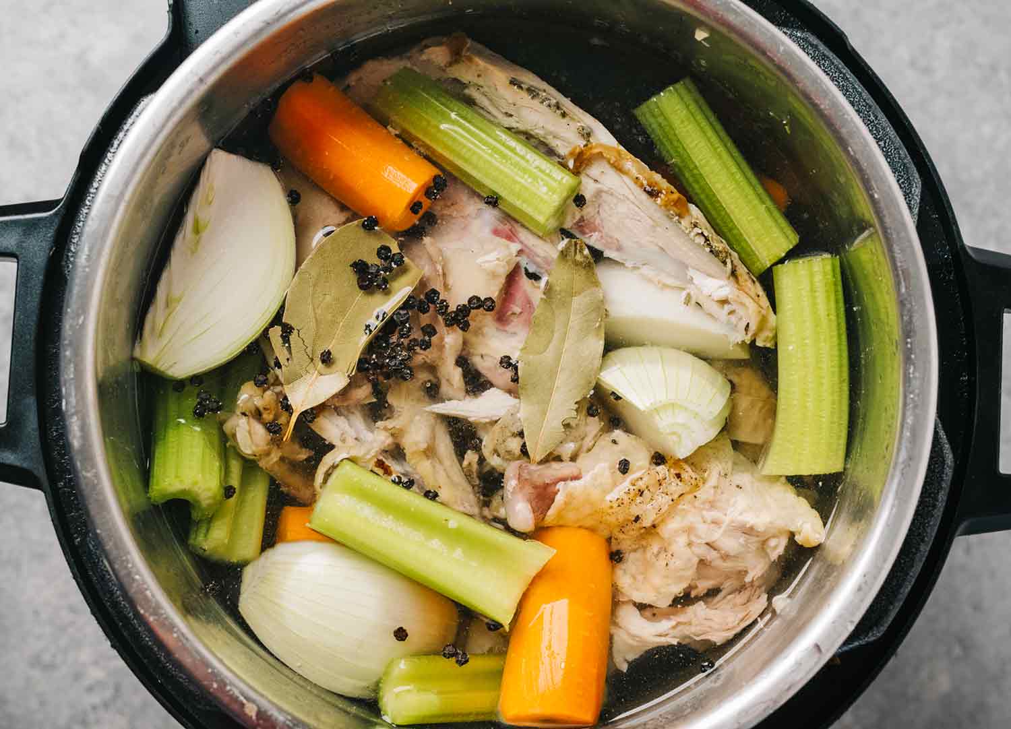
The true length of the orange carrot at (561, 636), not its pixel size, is two inches.
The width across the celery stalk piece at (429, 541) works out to one inch.
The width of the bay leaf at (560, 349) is one inch.
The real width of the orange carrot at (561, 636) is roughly one inch.
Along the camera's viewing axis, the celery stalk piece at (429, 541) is sixteen inches out.
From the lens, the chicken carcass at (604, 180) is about seventeen inches away.
